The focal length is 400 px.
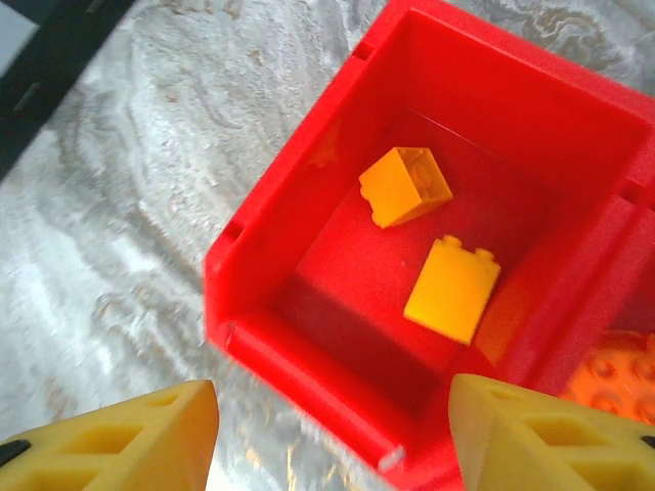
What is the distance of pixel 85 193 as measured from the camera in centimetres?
26.3

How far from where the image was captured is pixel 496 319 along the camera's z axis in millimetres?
167

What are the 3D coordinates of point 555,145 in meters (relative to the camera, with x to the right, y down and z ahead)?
(0.101, -0.045, 0.176)

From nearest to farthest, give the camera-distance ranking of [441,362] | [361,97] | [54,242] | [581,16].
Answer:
[361,97], [441,362], [581,16], [54,242]

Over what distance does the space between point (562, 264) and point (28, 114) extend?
1.057ft

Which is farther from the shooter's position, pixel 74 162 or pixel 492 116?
pixel 74 162

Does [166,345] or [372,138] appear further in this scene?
[166,345]

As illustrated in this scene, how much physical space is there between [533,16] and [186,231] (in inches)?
9.64

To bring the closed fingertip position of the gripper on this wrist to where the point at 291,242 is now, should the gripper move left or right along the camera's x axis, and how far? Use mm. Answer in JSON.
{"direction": "left", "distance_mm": 20}

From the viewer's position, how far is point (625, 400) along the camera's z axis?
16.0cm

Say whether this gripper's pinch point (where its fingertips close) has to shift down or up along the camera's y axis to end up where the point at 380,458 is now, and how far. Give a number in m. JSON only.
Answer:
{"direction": "down", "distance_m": 0.056}

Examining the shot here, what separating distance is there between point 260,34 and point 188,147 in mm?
89

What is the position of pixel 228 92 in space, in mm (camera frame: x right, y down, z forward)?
(-65, -100, 258)

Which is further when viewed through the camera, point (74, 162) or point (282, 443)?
point (74, 162)

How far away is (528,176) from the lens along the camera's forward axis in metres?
0.211

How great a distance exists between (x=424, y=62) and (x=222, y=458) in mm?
230

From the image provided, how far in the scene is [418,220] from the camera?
0.729ft

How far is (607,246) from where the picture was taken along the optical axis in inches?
5.28

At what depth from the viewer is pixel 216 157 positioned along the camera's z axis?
0.826 feet

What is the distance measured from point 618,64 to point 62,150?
350 millimetres

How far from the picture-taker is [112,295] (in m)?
0.247

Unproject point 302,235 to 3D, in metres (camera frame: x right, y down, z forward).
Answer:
(-0.014, -0.005, 0.209)

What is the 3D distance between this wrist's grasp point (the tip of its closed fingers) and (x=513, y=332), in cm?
8.1

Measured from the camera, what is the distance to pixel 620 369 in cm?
16.2

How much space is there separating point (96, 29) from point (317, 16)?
0.151 m

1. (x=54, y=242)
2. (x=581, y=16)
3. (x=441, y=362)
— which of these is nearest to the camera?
(x=441, y=362)

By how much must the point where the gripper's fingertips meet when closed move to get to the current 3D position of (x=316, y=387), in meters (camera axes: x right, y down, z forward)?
(-0.006, 0.026, 0.081)
